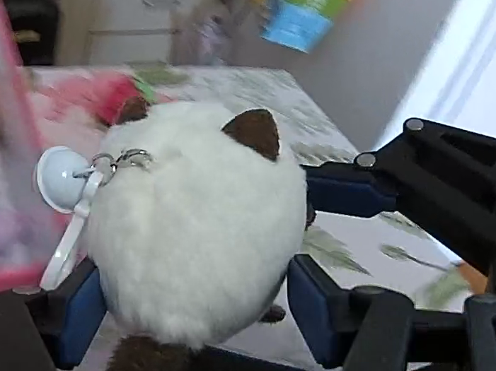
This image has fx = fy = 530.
Question: Ignore everything else; how wide is the white plush near 195,237? Tell me briefly.
Answer: 6.1 cm, roughly.

